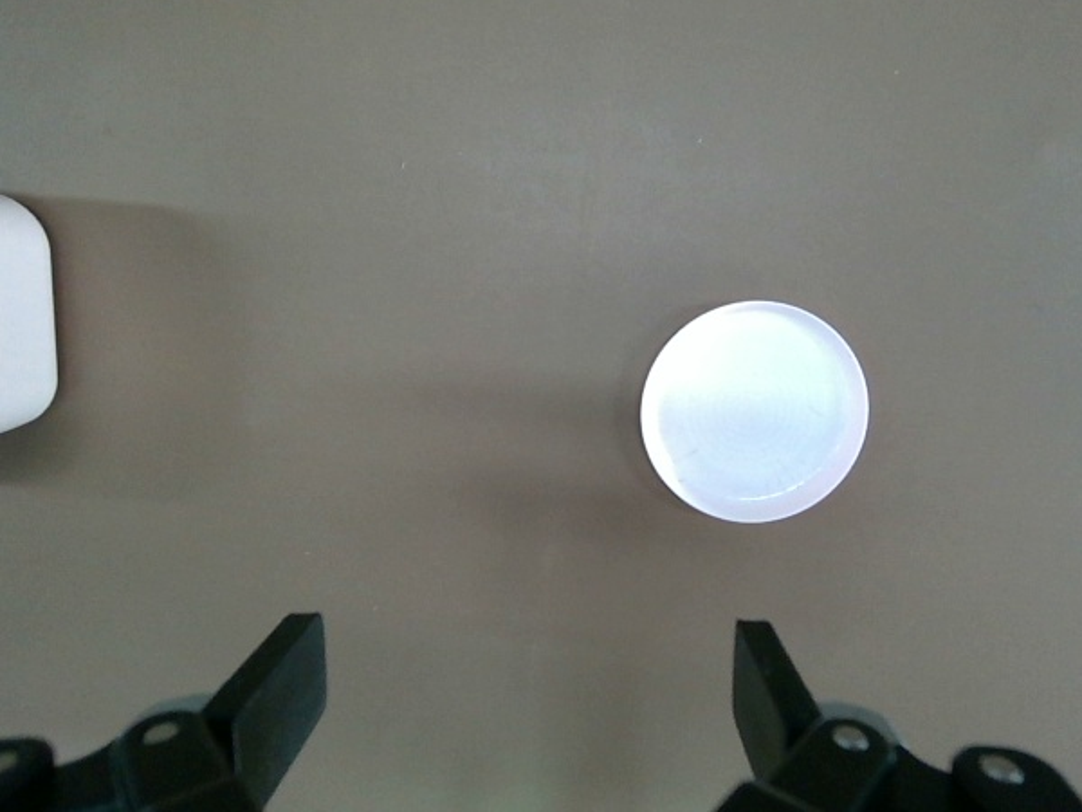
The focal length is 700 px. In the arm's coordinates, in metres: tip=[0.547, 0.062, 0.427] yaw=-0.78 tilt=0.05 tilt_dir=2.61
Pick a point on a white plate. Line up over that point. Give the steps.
White plate: at (754, 401)
Spot straight below the gripper: (590, 386)
Gap right in the image ≈ 0.136 m
Gap up in the image ≈ -0.012 m
Image right, in the arm's axes = (cos(yaw), sin(yaw)) = (cos(-0.78), sin(-0.78)) = (0.711, -0.703)
Image up, in the arm's axes = (-sin(yaw), cos(yaw)) = (0.703, 0.711)
Move = gap right × image right + gap up × image up = 0.136 × (0.711, -0.703) + (-0.012) × (0.703, 0.711) = (0.088, -0.104) m
Goal = tip + move = (0.547, 0.062) + (0.088, -0.104) = (0.635, -0.042) m
Length of the move = √(0.088² + (-0.104)²) = 0.136 m
Lined up before the move (within 0.02 m)? 0.136 ≥ 0.02, so no
